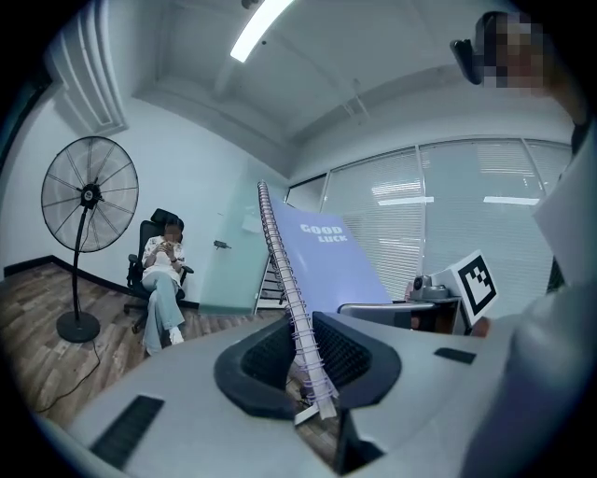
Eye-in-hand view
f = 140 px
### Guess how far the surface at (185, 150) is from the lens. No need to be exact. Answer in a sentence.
From the lens, the surface at (185, 150) is about 136cm away.

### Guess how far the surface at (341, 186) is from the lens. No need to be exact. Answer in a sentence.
From the lens, the surface at (341, 186) is about 154cm away.

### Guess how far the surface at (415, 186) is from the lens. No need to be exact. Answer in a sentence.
From the lens, the surface at (415, 186) is about 94cm away.

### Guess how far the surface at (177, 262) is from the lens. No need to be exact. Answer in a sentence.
From the lens, the surface at (177, 262) is about 117cm away.

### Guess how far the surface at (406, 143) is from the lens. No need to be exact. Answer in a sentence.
From the lens, the surface at (406, 143) is about 104cm away.

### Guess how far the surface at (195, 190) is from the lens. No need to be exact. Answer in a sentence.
From the lens, the surface at (195, 190) is about 152cm away.

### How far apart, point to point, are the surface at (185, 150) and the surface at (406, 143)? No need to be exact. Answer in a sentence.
The direct distance between the surface at (185, 150) and the surface at (406, 143) works out to 261cm.

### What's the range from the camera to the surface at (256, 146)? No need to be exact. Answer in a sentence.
The camera sees the surface at (256, 146) at a depth of 202cm.

